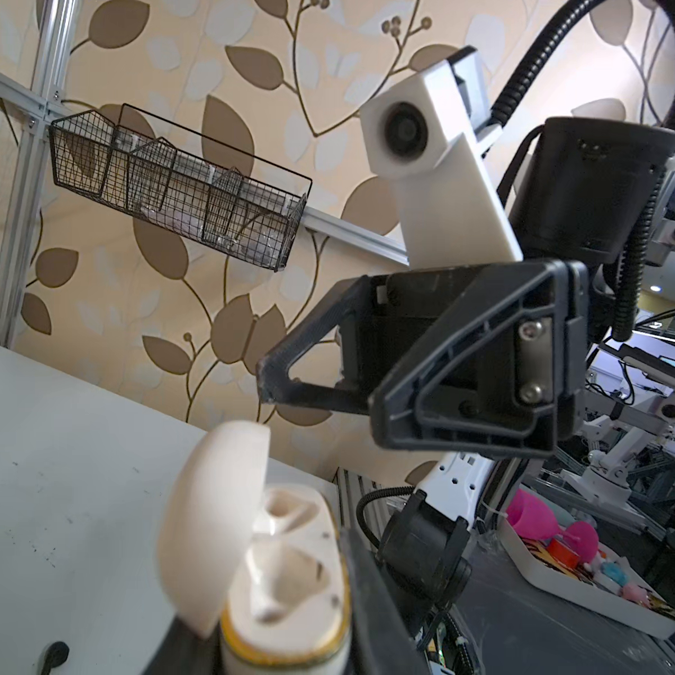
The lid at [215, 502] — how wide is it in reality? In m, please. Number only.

0.017

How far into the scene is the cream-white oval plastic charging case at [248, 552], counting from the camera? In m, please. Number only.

0.070

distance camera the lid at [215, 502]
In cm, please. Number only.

7.0

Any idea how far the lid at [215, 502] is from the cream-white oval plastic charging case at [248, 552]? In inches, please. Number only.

0.4

